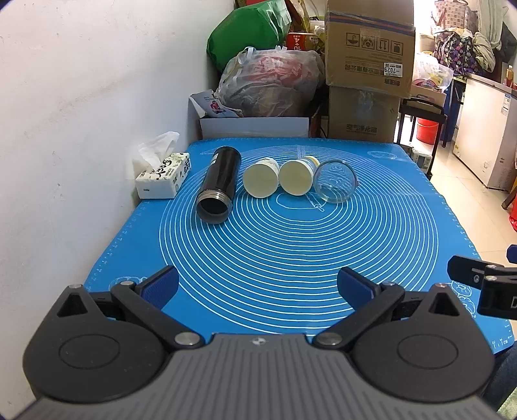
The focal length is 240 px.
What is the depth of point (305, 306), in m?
0.284
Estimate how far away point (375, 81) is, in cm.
56.4
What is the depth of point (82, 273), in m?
0.329
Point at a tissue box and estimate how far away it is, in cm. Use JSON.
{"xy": [162, 183], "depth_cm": 47.1}
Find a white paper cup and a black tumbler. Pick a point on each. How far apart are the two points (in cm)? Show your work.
White paper cup: pixel (259, 177), depth ≈ 45.5 cm
Black tumbler: pixel (214, 200), depth ≈ 40.2 cm
Difference across the image ≈ 8.8 cm
Depth difference = 45.5 - 40.2 = 5.3 cm
Straight-line distance = sqrt(difference across the image^2 + depth difference^2) = sqrt(8.8^2 + 5.3^2) = 10.3 cm
